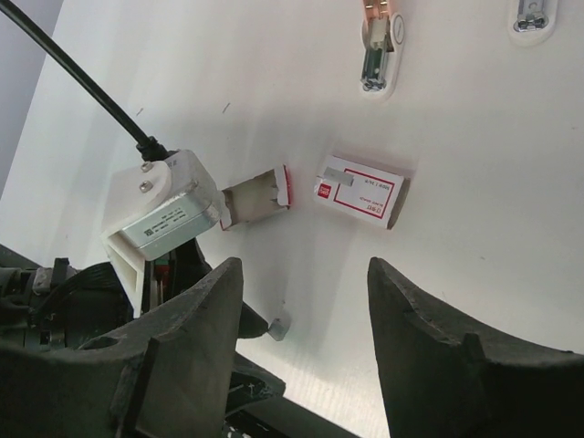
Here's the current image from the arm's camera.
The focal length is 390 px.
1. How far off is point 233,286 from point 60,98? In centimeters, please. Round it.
62 centimeters.
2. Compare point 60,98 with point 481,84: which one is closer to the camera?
Point 481,84.
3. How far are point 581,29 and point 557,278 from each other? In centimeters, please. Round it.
16 centimeters.
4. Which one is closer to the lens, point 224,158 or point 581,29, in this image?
Point 581,29.
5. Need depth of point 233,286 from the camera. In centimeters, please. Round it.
13 centimeters.
